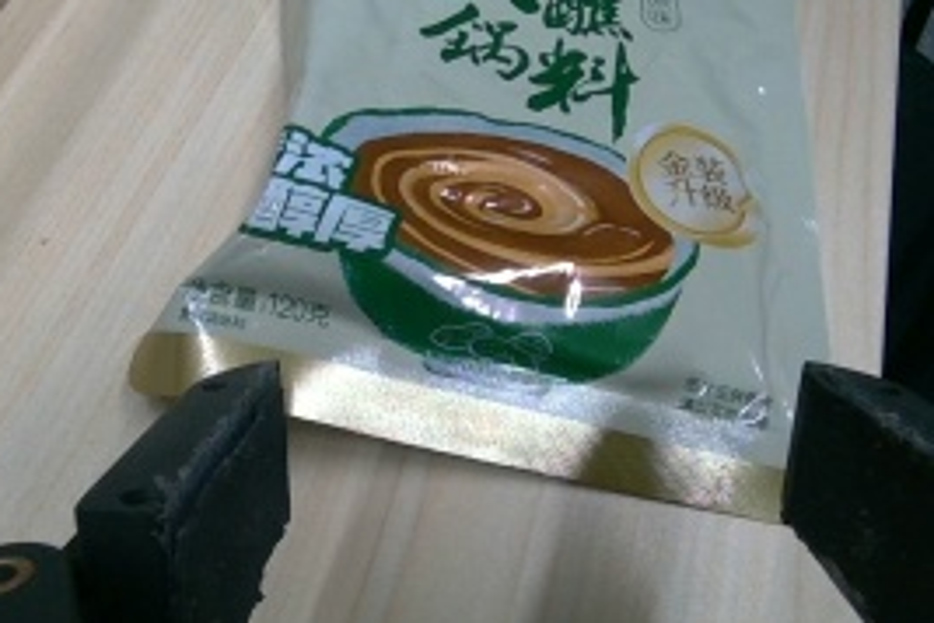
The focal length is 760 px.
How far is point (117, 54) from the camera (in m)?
0.161
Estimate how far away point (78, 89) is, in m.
0.156
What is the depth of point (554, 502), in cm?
13.3
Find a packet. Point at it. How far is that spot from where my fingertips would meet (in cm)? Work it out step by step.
Where the fingertips would meet: at (537, 415), depth ≈ 11.4 cm
Packet: at (515, 267), depth ≈ 13.1 cm
Ahead = object depth − fingertip depth = 13.1 − 11.4 = 1.7 cm
Right of the fingertips ≈ -0.2 cm
Down from the fingertips ≈ -2.4 cm
Straight-line distance = √(ahead² + right² + down²) = √(1.7² + (-0.2)² + (-2.4)²) = 2.9 cm
